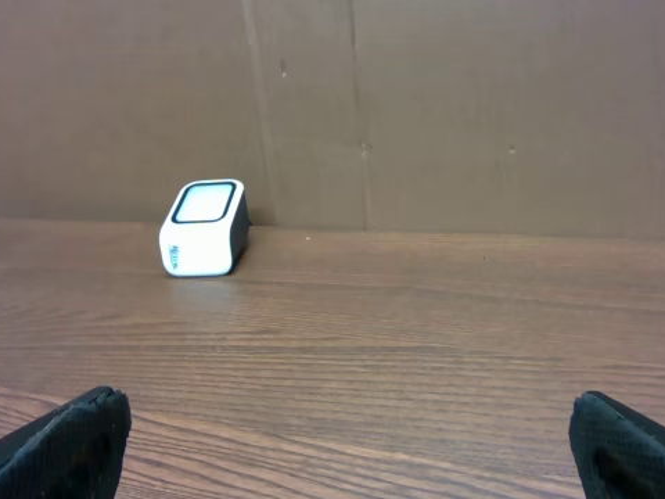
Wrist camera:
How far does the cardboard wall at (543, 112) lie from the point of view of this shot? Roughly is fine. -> About 518 millimeters.
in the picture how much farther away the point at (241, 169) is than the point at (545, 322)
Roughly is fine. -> About 275 millimeters.
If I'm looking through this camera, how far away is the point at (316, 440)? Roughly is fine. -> About 322 millimeters.
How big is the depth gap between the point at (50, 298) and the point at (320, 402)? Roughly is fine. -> About 206 millimeters.
